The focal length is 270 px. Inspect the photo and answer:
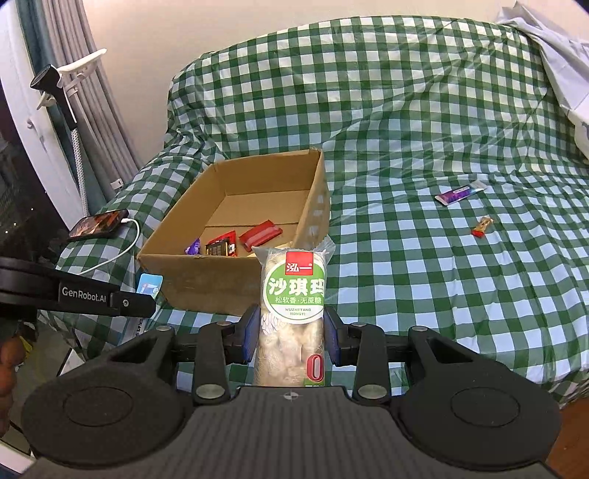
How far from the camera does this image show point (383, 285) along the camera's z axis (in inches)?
17.32

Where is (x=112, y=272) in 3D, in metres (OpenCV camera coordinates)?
(-0.328, 0.046, 0.425)

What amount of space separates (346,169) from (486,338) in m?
0.536

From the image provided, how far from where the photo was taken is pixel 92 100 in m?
0.771

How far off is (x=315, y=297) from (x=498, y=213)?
0.577 meters

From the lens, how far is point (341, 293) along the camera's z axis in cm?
45.0

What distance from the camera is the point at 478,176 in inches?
23.05

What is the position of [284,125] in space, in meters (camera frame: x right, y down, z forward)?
(-0.023, -0.345, 0.736)

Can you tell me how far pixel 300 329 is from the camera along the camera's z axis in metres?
0.135

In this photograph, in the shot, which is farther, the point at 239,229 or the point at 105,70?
the point at 105,70

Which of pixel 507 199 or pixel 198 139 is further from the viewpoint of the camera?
pixel 198 139

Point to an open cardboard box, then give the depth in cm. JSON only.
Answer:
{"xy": [206, 280], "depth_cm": 41.4}

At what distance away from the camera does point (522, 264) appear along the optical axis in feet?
1.233

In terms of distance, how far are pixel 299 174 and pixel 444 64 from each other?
1.753 ft

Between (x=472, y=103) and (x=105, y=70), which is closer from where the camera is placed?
(x=472, y=103)

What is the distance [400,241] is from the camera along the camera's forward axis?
0.508 m

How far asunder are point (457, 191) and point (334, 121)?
1.230ft

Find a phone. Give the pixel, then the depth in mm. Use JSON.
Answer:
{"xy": [98, 225], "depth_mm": 468}

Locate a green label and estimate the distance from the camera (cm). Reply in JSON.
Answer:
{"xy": [293, 295], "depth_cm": 14.6}

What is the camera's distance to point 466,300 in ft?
1.209
